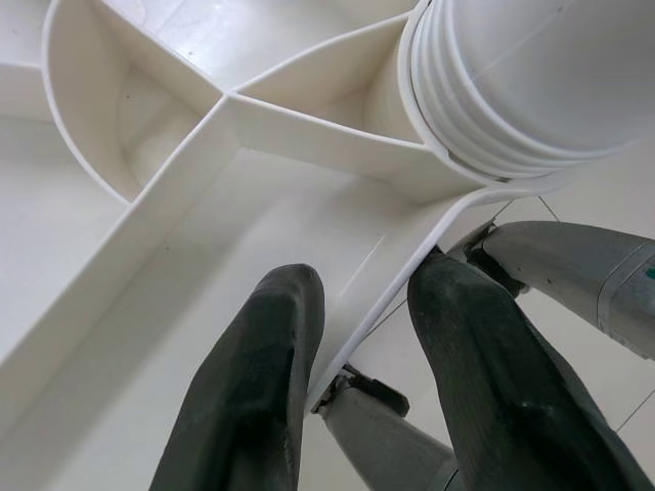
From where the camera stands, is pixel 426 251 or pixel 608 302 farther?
pixel 608 302

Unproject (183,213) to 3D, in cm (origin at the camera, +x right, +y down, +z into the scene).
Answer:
(-4.6, -1.0, 12.7)

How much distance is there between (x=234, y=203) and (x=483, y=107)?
8.1 centimetres

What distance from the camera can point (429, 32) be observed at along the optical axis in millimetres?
87

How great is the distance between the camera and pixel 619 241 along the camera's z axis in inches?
13.49

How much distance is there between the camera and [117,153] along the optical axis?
132 millimetres

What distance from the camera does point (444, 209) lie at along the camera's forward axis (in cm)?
9.8

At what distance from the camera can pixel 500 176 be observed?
0.09 metres

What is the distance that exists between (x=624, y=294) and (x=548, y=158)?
11.21 inches

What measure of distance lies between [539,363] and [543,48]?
53mm

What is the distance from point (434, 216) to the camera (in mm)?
100

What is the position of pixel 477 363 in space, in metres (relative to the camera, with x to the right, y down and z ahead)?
(0.022, 0.018, 0.064)

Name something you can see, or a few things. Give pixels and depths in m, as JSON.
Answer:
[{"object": "tabletop", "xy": [379, 307], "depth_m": 0.095}]

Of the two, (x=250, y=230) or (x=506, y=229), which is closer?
(x=250, y=230)

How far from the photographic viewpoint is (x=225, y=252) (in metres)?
0.13

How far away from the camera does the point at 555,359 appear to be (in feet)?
0.20

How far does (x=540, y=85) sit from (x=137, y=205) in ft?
0.29

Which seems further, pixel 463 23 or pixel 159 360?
pixel 159 360
